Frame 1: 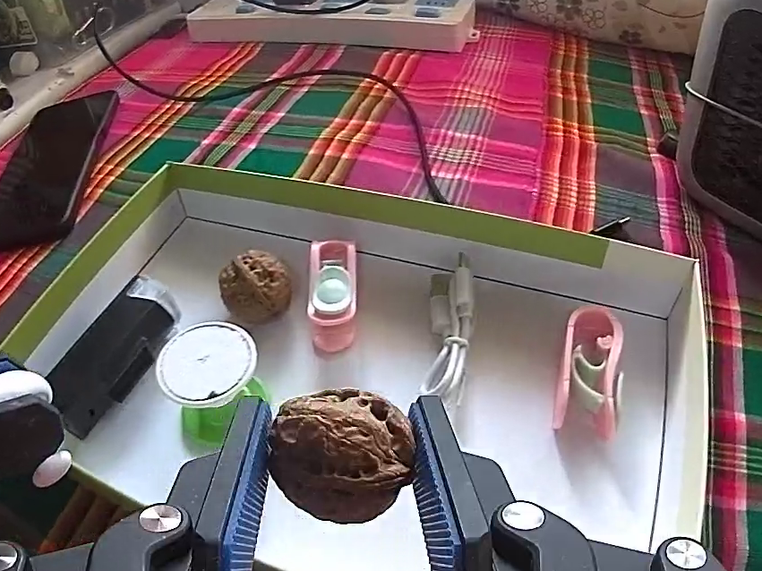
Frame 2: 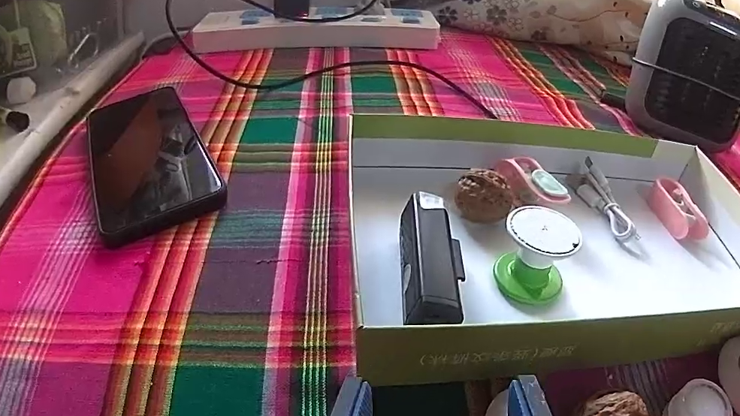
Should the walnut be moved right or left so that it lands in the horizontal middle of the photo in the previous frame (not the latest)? Right.
